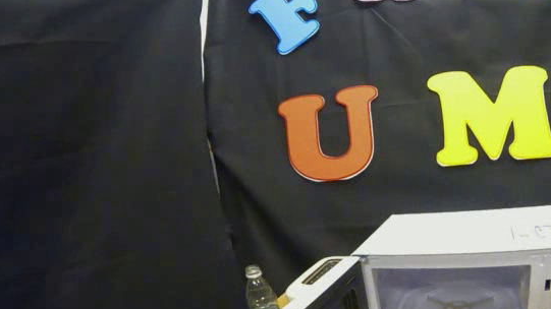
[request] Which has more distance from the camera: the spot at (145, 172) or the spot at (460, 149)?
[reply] The spot at (145, 172)
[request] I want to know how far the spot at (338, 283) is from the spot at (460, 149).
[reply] 56.6 centimeters
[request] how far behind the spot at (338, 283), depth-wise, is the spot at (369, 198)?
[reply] 45.1 centimeters
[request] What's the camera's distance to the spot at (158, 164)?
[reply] 95.7 centimeters
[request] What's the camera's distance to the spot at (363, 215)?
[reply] 86.1 centimeters
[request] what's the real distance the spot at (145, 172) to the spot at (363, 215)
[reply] 65.9 centimeters
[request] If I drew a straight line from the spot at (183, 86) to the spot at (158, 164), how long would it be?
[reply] 29.0 centimeters
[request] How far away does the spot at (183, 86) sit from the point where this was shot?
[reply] 103.6 centimeters
